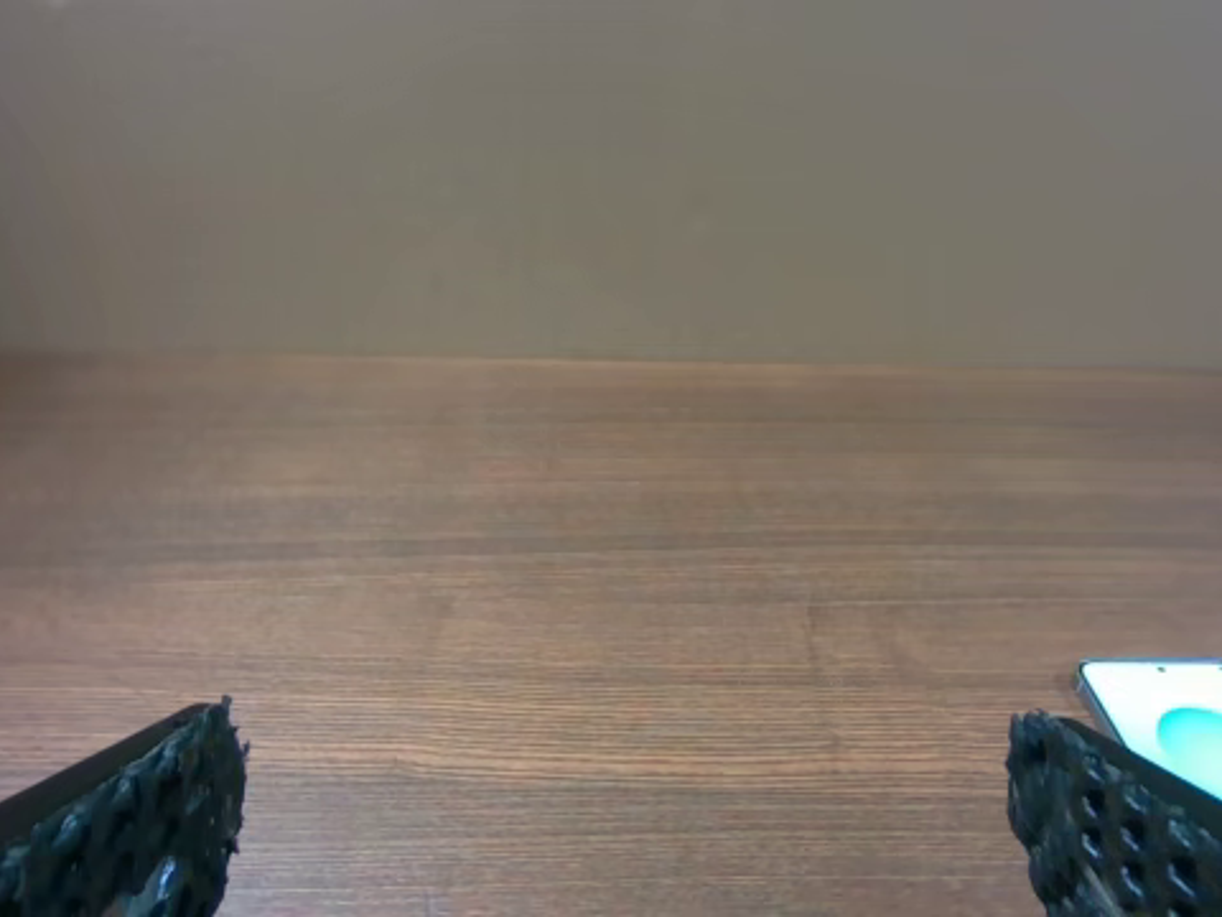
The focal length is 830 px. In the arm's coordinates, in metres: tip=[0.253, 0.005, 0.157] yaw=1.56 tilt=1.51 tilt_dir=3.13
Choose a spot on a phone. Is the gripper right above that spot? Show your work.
Phone: pixel (1187, 709)
Spot straight below the gripper: below the picture
Error right in the picture ≈ 0.216 m
Error up in the picture ≈ 0.164 m
Picture right, in the arm's axes = (cos(yaw), sin(yaw)) = (cos(1.56), sin(1.56)) = (0.011, 1.000)
Picture up, in the arm's axes = (-sin(yaw), cos(yaw)) = (-1.000, 0.011)
Move = error right × picture right + error up × picture up = 0.216 × (0.011, 1.000) + 0.164 × (-1.000, 0.011) = (-0.162, 0.218) m
Target = tip + move = (0.253, 0.005) + (-0.162, 0.218) = (0.091, 0.223) m
Length of the move = √((-0.162)² + 0.218²) = 0.272 m
Lined up (within 0.02 m)? 0.272 ≥ 0.02, so no
